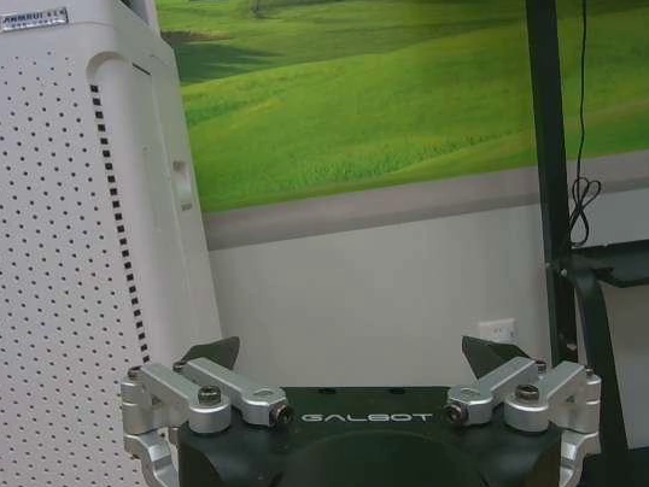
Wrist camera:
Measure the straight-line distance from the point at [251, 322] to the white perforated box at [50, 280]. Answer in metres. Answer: 0.605 metres
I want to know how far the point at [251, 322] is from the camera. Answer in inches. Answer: 43.1 inches
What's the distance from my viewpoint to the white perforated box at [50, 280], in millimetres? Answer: 522 millimetres
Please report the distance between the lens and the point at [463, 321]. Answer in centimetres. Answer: 109.6 centimetres
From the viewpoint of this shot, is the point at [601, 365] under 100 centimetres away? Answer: Yep
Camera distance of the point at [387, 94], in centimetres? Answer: 101.2 centimetres
